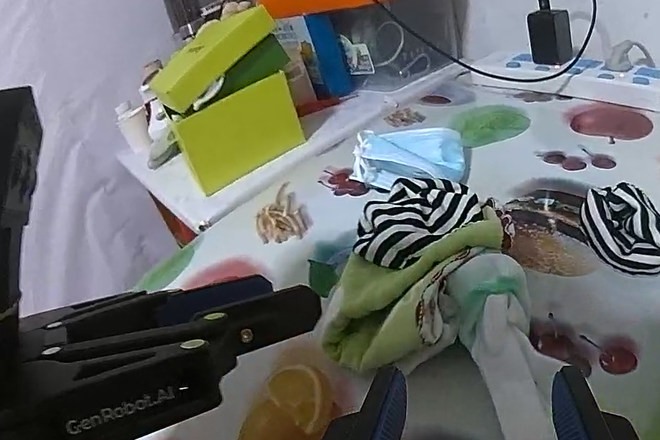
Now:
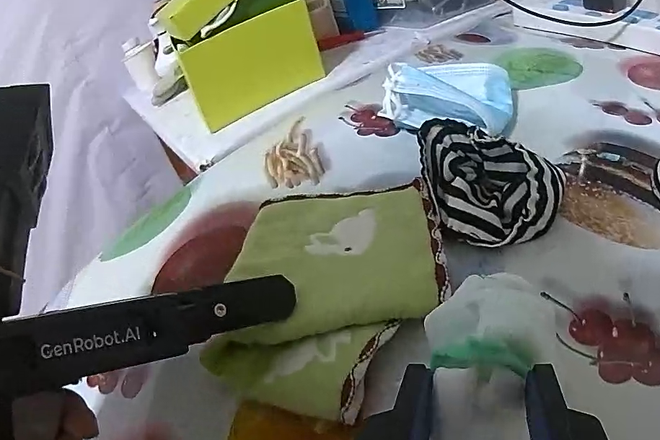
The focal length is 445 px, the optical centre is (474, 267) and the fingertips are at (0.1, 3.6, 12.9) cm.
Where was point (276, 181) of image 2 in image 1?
[267, 238]
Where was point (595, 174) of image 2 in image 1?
[531, 217]
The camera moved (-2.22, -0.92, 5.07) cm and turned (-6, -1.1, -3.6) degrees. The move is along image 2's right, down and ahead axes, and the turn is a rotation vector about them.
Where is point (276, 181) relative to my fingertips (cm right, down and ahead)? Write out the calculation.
Same point in image 1: (267, 238)
Lens distortion: too large to triangulate
Depth ≈ 27.9 cm
Right of the camera ≈ -13.6 cm
Down from the camera ≈ -5.9 cm
Offset = (right, down, depth) - fingertips = (-13.6, -5.9, 27.9) - (0.1, 3.6, 12.9) = (-13.7, -9.5, 15.0) cm
Would the fingertips close on that exact spot? no
